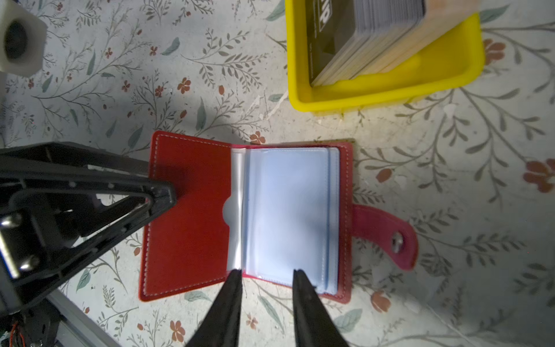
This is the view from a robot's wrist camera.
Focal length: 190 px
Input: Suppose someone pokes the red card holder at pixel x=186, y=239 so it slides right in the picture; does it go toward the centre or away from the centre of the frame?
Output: toward the centre
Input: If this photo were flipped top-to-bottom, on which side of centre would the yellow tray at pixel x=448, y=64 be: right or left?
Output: right
